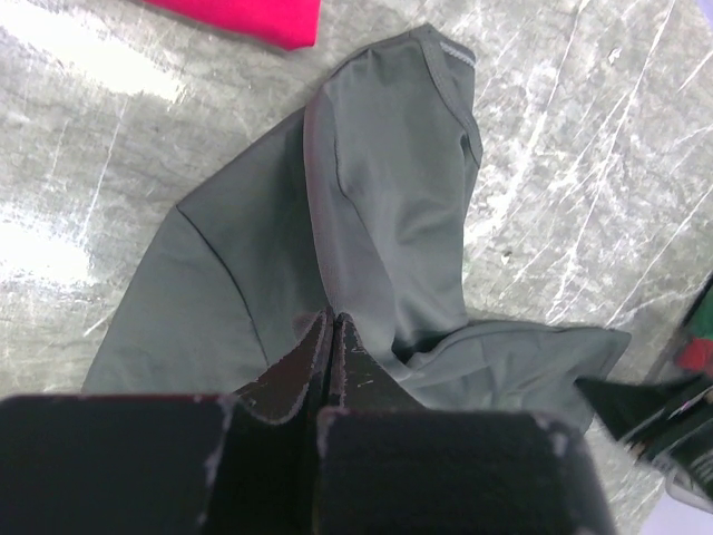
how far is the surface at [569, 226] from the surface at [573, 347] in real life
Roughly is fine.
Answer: Around 6 inches, point to point.
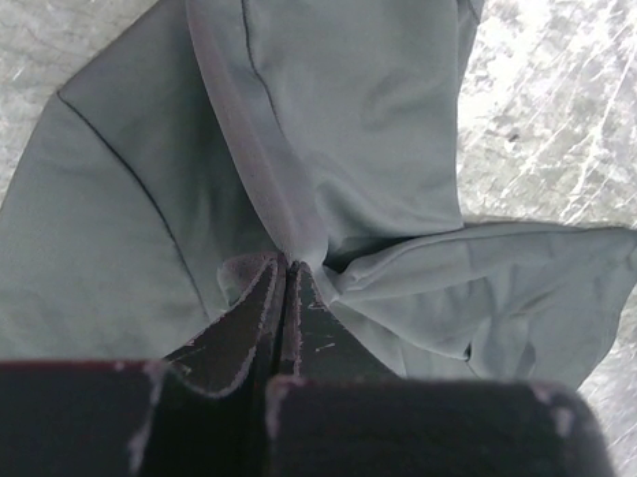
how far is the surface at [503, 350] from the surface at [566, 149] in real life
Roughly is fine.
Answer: Around 7 inches, point to point.
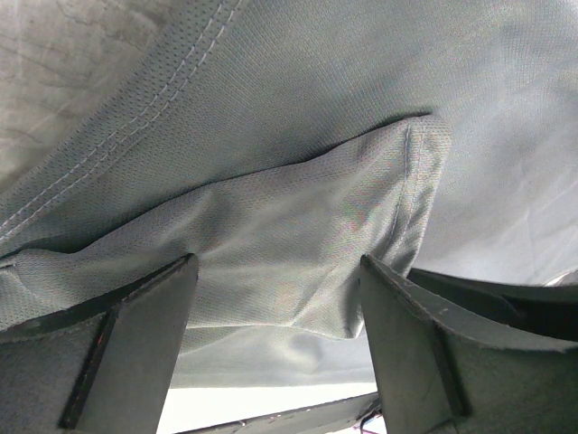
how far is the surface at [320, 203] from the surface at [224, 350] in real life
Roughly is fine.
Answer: Around 5 inches, point to point.
